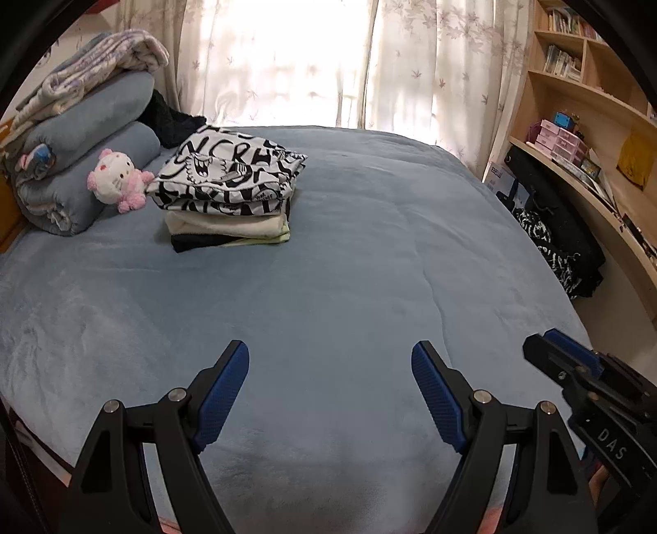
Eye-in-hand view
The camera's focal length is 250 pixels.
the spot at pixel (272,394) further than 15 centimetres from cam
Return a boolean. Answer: true
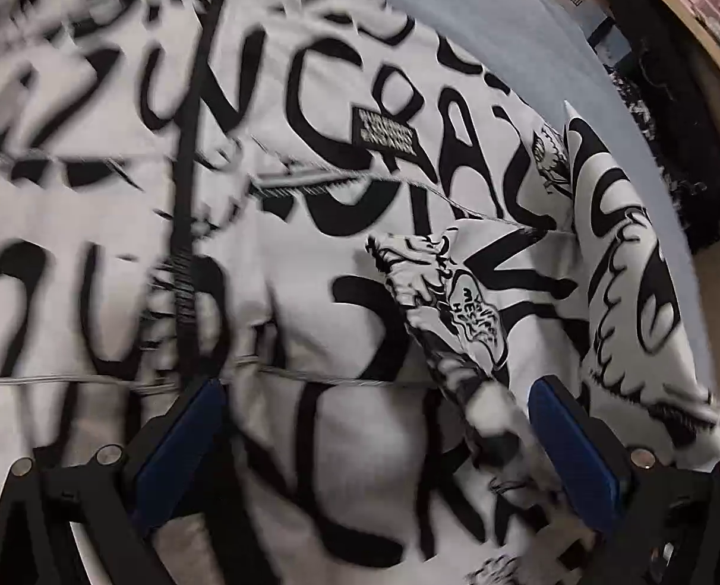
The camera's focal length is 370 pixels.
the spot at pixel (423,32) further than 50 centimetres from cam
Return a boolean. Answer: false
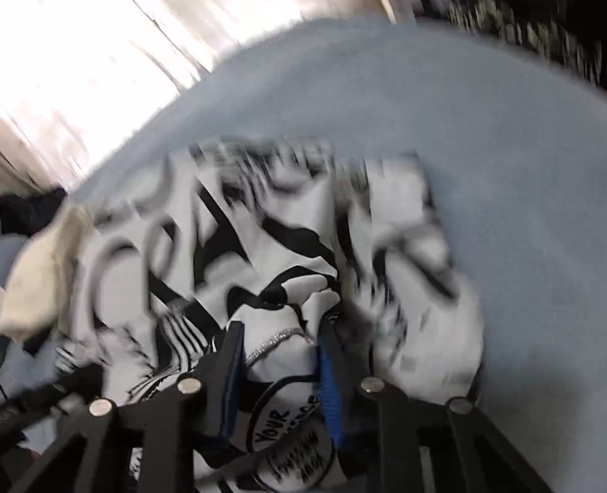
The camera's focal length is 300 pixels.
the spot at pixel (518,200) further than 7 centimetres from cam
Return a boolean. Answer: true
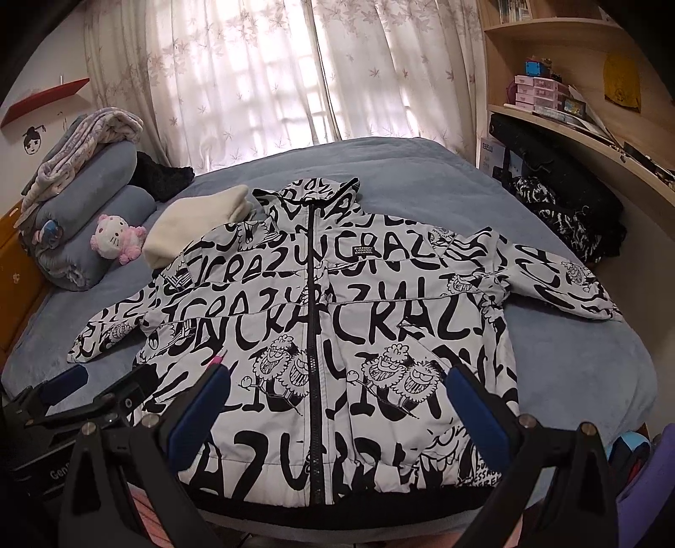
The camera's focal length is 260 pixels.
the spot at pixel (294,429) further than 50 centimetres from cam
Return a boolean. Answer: false
